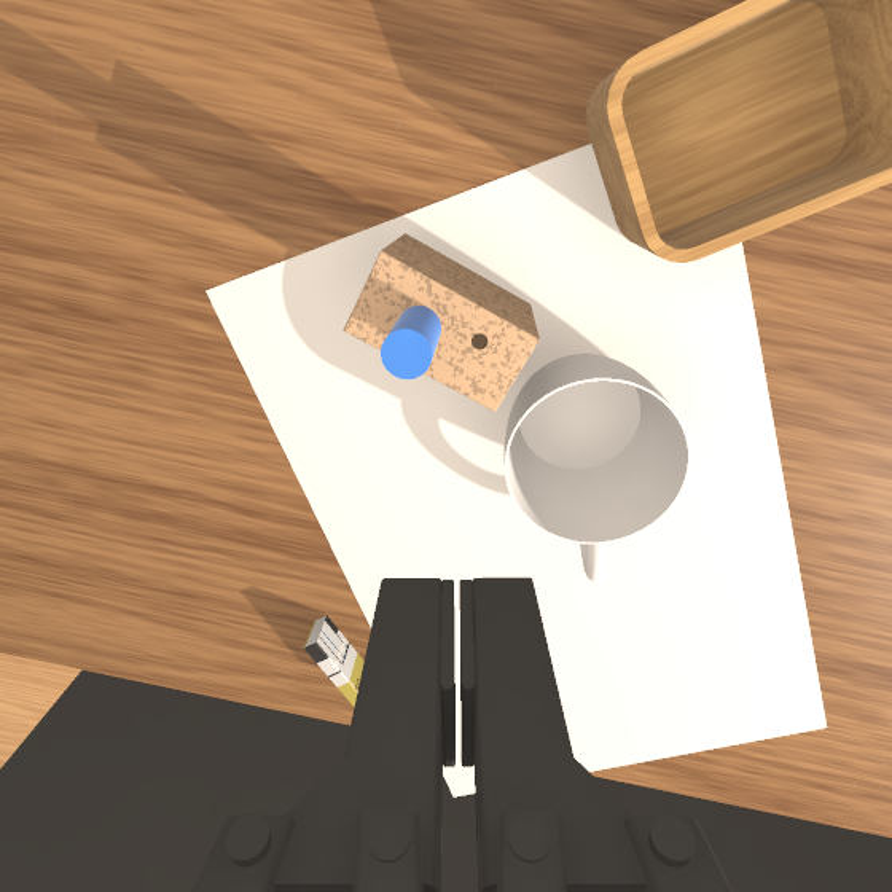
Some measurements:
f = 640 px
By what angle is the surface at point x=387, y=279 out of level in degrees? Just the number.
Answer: 0
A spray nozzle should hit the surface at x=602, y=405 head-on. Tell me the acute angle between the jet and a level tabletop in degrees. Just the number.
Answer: 90
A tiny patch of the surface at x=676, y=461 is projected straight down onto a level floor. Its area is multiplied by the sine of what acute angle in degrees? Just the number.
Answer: 1
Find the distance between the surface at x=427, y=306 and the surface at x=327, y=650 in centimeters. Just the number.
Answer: 23.2
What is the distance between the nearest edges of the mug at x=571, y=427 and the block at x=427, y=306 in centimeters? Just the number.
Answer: 1.2
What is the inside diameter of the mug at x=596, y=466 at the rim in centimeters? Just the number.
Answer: 7.7
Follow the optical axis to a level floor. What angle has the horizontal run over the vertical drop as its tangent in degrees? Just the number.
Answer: 24
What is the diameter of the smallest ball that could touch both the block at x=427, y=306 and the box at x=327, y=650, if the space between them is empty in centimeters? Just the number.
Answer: 19.3
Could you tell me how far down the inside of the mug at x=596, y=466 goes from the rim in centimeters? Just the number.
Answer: 6.3
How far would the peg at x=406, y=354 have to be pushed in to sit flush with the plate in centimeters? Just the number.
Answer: 4.0
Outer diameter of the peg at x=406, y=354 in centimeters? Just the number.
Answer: 1.7
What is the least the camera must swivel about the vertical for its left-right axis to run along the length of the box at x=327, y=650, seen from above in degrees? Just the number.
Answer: 58
